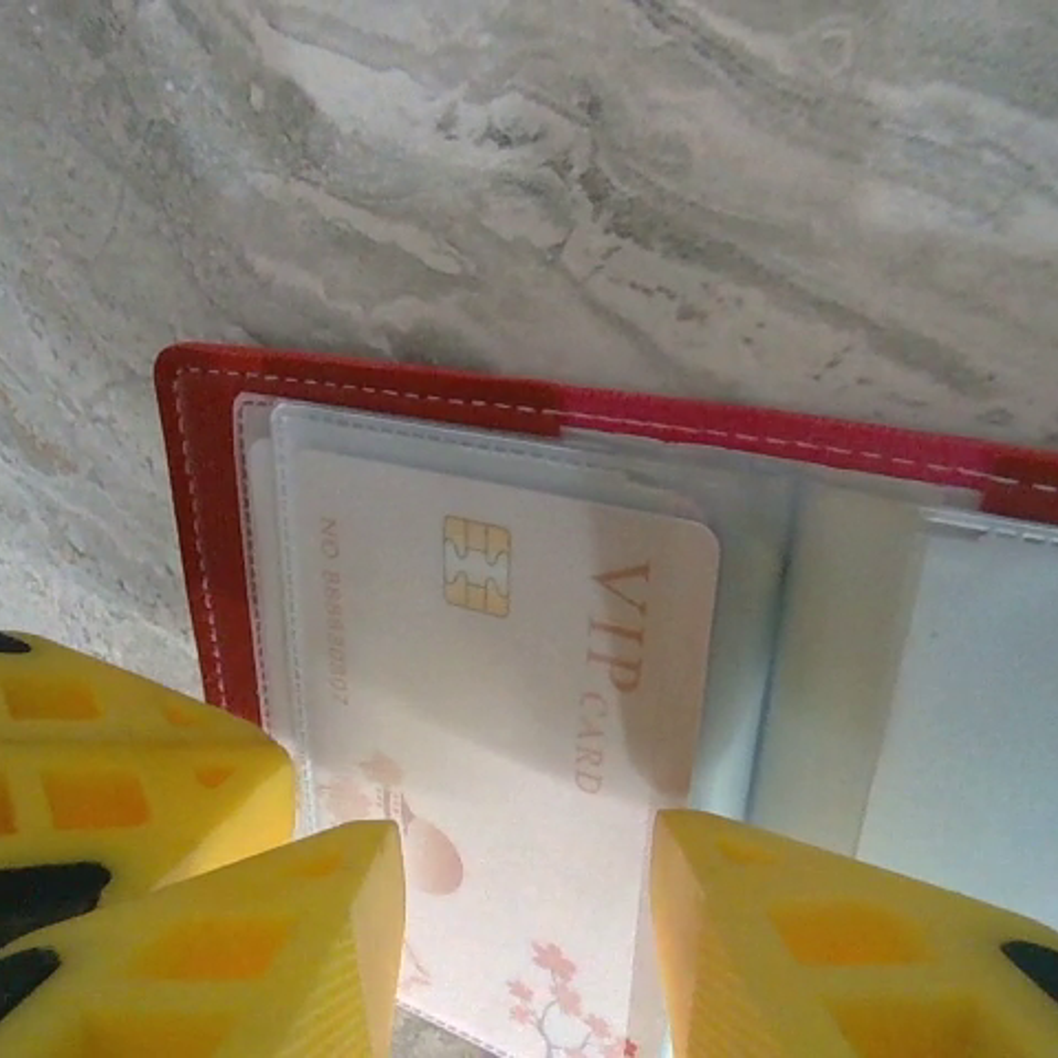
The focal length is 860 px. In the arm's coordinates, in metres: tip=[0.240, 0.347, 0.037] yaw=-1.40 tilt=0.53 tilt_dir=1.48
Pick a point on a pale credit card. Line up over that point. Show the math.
Pale credit card: at (538, 640)
Where the gripper would land: (584, 788)
Gap right in the picture ≈ -0.006 m
Gap up in the picture ≈ 0.018 m
Picture right, in the arm's axes = (cos(yaw), sin(yaw)) = (cos(-1.40), sin(-1.40)) = (0.170, -0.985)
Picture up, in the arm's axes = (-sin(yaw), cos(yaw)) = (0.985, 0.170)
Move = gap right · picture right + gap up · picture up = -0.006 · (0.170, -0.985) + 0.018 · (0.985, 0.170) = (0.017, 0.009) m
New position = tip + move = (0.240, 0.347) + (0.017, 0.009) = (0.257, 0.356) m
Length of the move = √(0.017² + 0.009²) = 0.019 m
Lined up already (within 0.02 m)? 0.019 < 0.02, so yes
